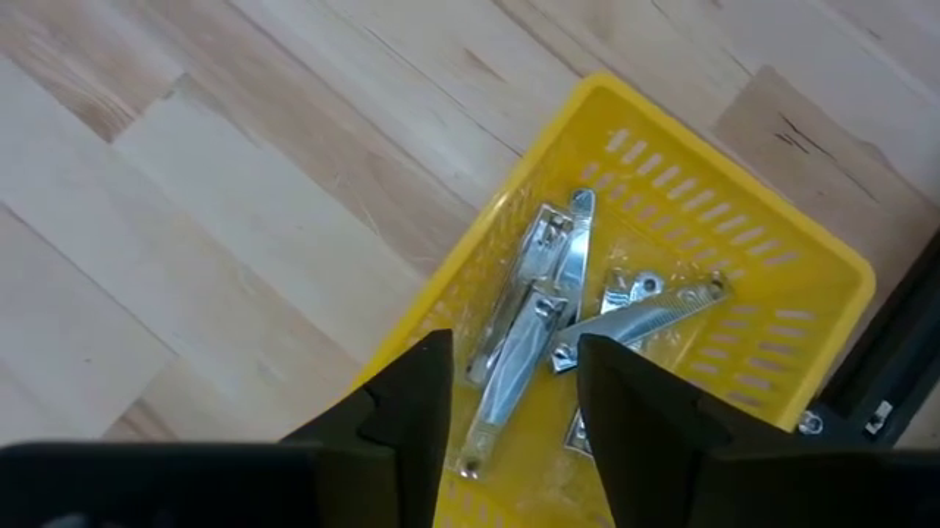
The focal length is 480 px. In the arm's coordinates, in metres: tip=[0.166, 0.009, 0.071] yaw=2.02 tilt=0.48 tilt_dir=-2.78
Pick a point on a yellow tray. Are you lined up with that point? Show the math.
Yellow tray: pixel (705, 279)
Spot straight below the gripper: (488, 337)
Offset right in the image ≈ 0.087 m
Offset up in the image ≈ 0.024 m
Image right, in the arm's axes = (cos(yaw), sin(yaw)) = (cos(2.02), sin(2.02)) = (-0.434, 0.901)
Image up, in the arm's axes = (-sin(yaw), cos(yaw)) = (-0.901, -0.434)
Move = offset right * image right + offset up * image up = 0.087 * (-0.434, 0.901) + 0.024 * (-0.901, -0.434) = (-0.059, 0.068) m
New position = tip + move = (0.166, 0.009) + (-0.059, 0.068) = (0.107, 0.077) m
Length of the move = sqrt((-0.059)^2 + 0.068^2) = 0.090 m
Lined up (within 0.02 m)? 0.090 >= 0.02, so no
